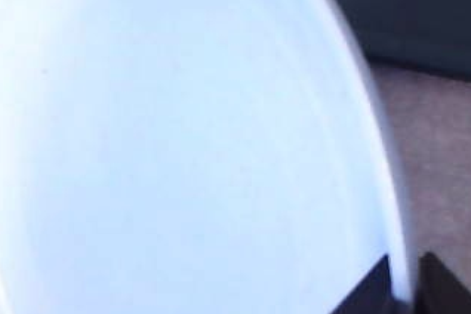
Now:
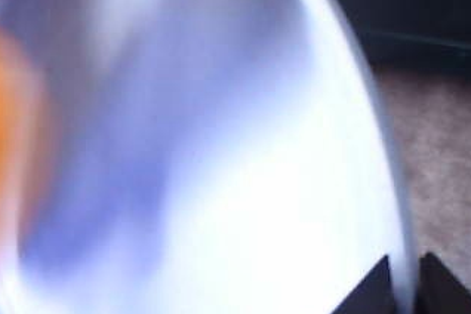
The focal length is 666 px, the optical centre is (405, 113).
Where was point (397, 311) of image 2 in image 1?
on the gripper
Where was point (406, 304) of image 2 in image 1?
on the gripper
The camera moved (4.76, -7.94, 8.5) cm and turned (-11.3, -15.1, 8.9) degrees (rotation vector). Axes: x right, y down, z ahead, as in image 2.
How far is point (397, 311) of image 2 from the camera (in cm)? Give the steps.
Match in image 1: it moves with the camera, so can't triangulate
Estimated depth ~ 10.2 cm
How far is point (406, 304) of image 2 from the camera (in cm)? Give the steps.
Match in image 1: it moves with the camera, so can't triangulate
Estimated depth ~ 10.3 cm
